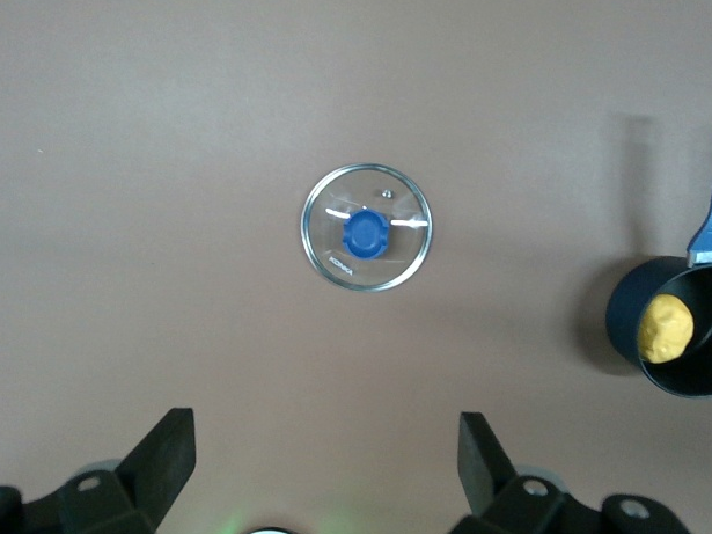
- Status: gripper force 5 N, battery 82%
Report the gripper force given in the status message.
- The gripper force is 5 N.
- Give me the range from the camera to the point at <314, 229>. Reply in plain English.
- Depth: 60.4 centimeters.
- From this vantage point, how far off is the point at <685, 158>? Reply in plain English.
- Somewhere near 57.5 centimeters.
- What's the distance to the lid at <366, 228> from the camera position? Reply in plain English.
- 55.0 centimeters or so.
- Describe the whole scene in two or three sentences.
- A round glass lid with a blue knob lies on a plain greyish-beige surface. To the right, partly out of frame, is a dark blue pot with a blue handle and a yellow object inside it. Two black gripper fingers reach in from the bottom of the view.
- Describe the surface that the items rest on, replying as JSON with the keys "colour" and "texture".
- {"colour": "greyish beige", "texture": "smooth and plain"}
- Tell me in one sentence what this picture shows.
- The picture shows a clear lid with a blue knob and a dark pot holding something yellow, seen from above a pair of black gripper fingers.
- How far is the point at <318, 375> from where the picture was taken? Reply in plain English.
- Maybe 64.8 centimeters.
